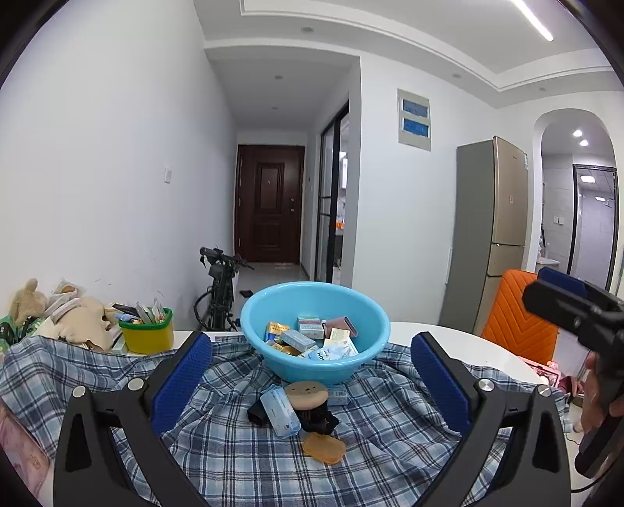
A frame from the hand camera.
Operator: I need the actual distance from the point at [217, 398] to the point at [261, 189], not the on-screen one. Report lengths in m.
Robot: Best guess: 3.686 metres.
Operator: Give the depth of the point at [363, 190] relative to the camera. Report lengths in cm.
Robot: Looks like 157.9 centimetres.
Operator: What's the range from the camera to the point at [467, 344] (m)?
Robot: 0.556 metres from the camera.
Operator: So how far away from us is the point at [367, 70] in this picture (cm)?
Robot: Its depth is about 133.3 centimetres.
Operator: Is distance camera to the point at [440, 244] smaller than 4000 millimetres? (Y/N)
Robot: Y
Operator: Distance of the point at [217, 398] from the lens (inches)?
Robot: The depth is 13.0 inches.
